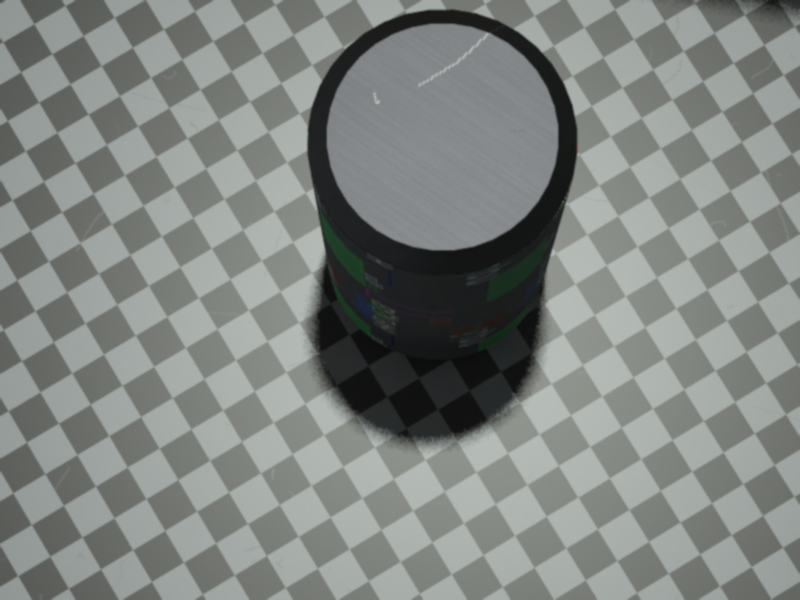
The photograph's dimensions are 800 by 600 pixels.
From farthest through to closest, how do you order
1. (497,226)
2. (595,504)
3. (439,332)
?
1. (595,504)
2. (439,332)
3. (497,226)

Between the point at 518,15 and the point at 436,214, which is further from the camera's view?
the point at 518,15

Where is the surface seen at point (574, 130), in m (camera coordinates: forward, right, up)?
(0.532, 0.034, 0.033)

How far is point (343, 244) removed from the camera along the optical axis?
0.546 metres

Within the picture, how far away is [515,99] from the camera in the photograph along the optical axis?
530 mm

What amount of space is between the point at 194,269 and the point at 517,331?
80mm

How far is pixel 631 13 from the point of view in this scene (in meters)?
0.670

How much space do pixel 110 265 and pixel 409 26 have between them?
154 millimetres

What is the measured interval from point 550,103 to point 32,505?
0.626ft

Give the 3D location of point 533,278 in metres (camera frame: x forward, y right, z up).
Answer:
(0.593, 0.029, 0.005)

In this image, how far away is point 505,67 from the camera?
0.531 metres

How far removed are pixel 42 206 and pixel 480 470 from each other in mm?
124

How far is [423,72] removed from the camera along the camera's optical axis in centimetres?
53.1

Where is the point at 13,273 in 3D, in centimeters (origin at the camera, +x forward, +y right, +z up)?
(66.1, -9.4, 0.6)

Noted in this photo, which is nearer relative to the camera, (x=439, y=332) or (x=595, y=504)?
(x=439, y=332)

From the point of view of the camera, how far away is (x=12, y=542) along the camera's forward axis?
651 millimetres

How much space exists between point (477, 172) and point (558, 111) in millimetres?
20

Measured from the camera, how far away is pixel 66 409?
0.656 metres

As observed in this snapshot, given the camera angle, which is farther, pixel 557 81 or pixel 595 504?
pixel 595 504

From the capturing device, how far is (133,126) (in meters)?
0.666

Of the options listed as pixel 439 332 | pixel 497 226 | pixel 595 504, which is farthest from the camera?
pixel 595 504

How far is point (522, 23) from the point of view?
2.197ft

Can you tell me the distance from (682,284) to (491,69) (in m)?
0.145
